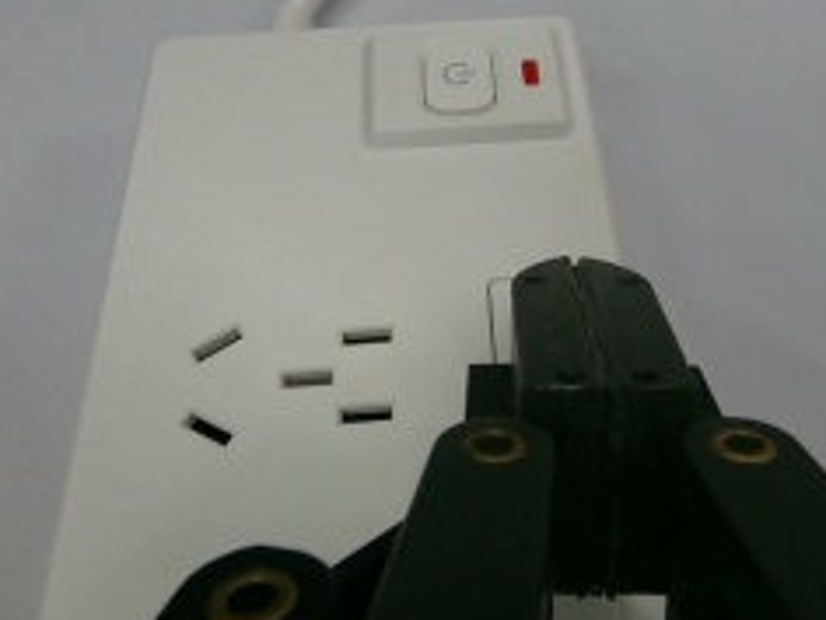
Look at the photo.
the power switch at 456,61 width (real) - 1.3 centimeters
